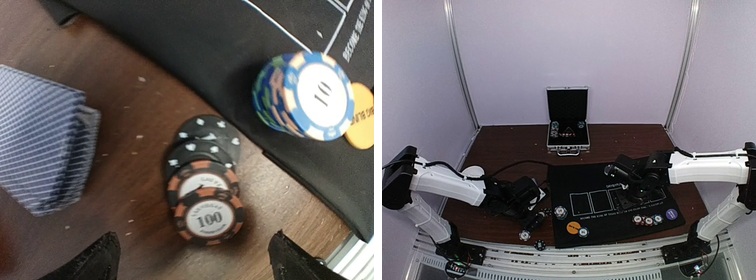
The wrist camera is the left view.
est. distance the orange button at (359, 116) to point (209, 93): 110 millimeters
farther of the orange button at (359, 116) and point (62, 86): the orange button at (359, 116)
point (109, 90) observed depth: 110 millimeters
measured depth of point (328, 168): 105 millimeters
